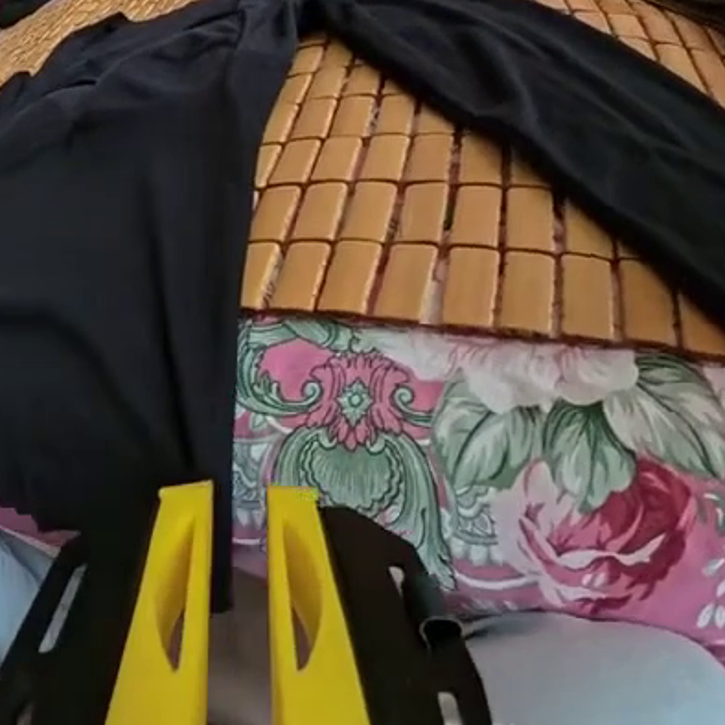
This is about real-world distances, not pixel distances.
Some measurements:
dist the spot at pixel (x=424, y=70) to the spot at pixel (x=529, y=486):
0.217 meters
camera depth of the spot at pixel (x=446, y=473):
0.172 meters
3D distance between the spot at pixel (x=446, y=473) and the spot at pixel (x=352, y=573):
0.090 meters
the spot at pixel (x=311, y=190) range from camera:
0.241 meters
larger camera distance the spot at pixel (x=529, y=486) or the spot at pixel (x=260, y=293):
the spot at pixel (x=260, y=293)
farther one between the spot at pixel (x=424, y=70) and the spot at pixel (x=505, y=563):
the spot at pixel (x=424, y=70)
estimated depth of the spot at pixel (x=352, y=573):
0.087 meters
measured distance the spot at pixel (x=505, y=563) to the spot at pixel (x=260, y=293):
0.141 meters
